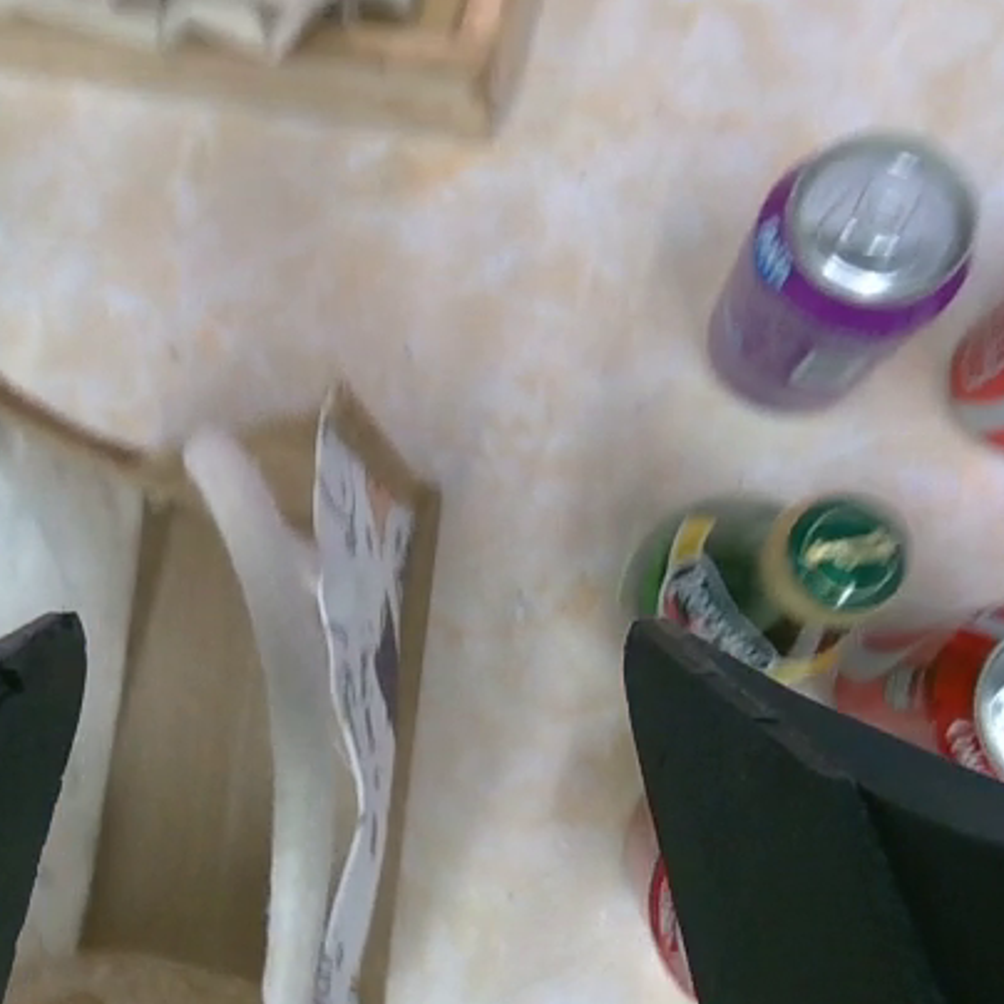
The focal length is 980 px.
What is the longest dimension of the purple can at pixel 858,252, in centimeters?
11.3 centimeters

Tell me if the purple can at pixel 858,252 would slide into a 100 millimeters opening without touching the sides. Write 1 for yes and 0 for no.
1

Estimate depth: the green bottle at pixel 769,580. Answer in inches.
8.4 inches

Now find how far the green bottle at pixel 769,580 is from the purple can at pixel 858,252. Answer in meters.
0.132 meters

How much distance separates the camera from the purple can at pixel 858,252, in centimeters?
28.9 centimeters

